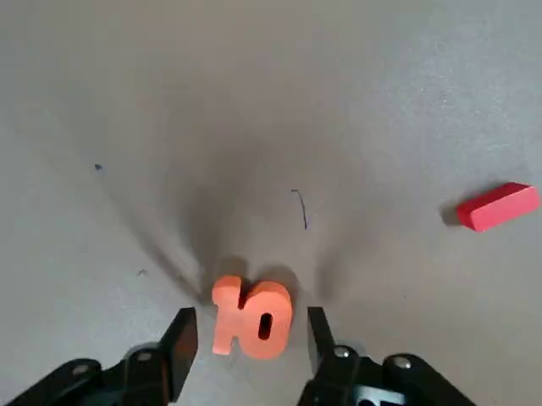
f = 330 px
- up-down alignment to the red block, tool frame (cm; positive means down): -5.7
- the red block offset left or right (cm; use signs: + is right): 11.9
